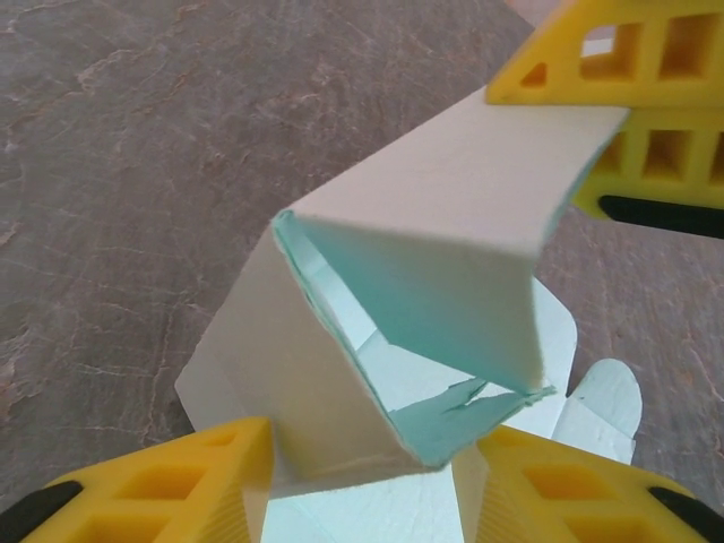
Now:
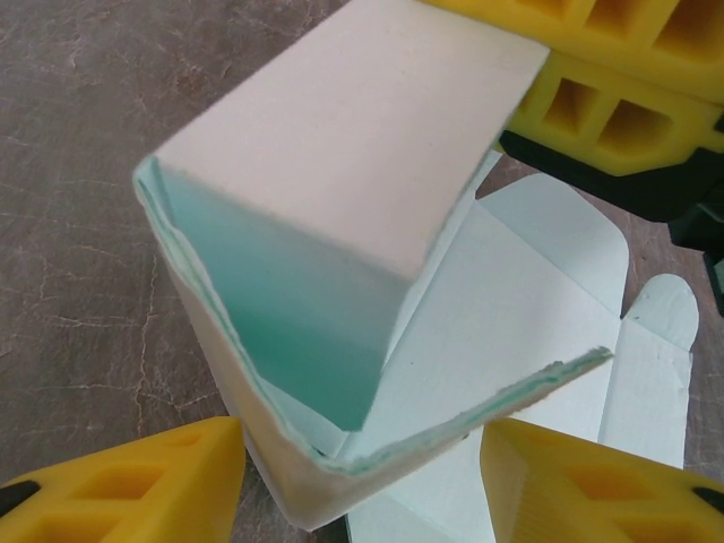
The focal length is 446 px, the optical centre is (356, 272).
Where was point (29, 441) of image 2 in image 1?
[47, 475]
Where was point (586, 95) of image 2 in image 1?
moved
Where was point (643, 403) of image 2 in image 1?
hidden
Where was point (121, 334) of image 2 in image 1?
[135, 383]
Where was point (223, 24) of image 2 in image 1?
[245, 118]
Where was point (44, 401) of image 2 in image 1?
[63, 438]
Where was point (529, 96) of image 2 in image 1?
moved
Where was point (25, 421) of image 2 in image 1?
[45, 456]
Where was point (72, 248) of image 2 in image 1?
[101, 305]
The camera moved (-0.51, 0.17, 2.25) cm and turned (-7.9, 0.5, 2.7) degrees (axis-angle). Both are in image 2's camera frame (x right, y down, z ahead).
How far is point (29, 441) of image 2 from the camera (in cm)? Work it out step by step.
Match in image 1: (47, 475)
Lens distortion: small
With the camera's turn undone = (47, 475) rotated by (7.9, -0.5, -2.7) degrees = (66, 419)
Disparity in x = 66 − 29 = 37 px
Pixels from centre = 66 − 356 = -290 px
Depth = (focal length × move right − pixels from centre × move ahead) / disparity = (446 × (-0.51) − (-290) × 2.25) / 37 = (-227.46 − (-652.5)) / 37 = 425.04 / 37 = 11.5 cm
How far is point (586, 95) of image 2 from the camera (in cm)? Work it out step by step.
Match in image 1: it moved, so can't triangulate
Depth ≈ 8.4 cm
